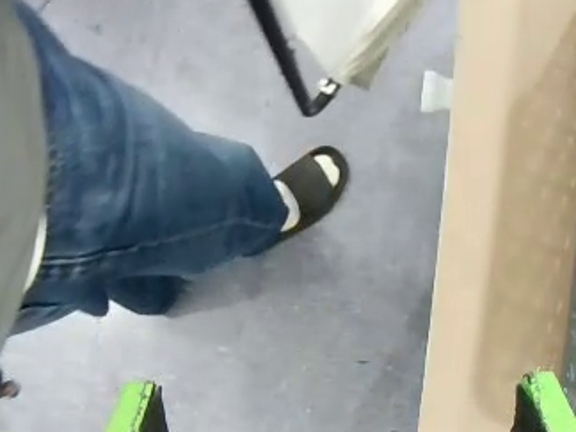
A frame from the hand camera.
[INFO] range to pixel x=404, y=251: 113.5 cm
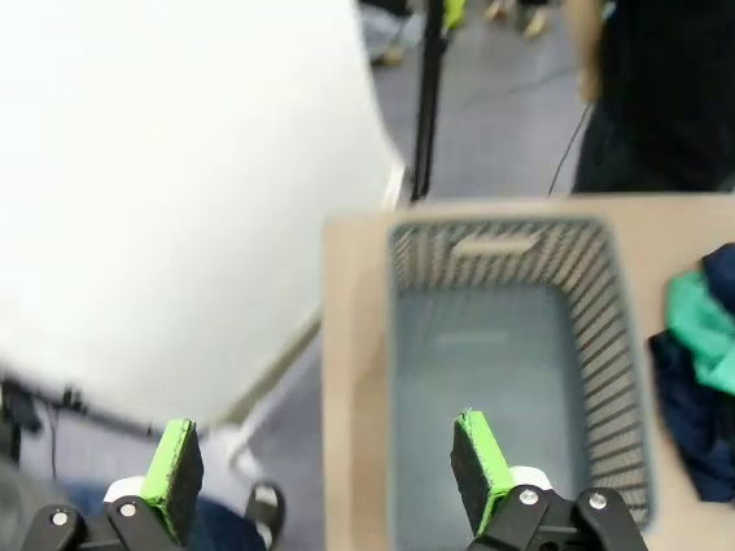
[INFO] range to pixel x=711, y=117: 54.1 cm
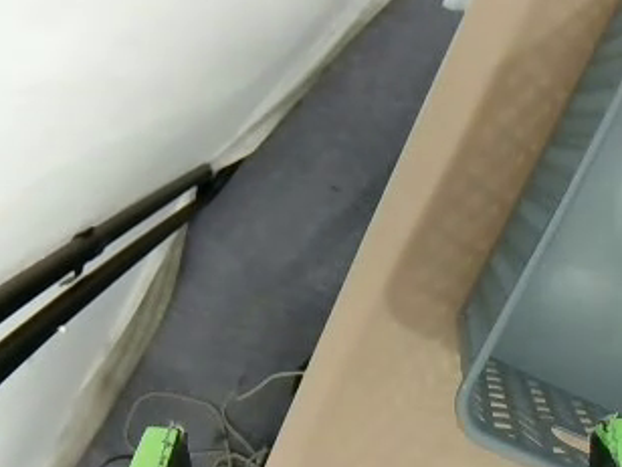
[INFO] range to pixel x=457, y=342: 45.7 cm
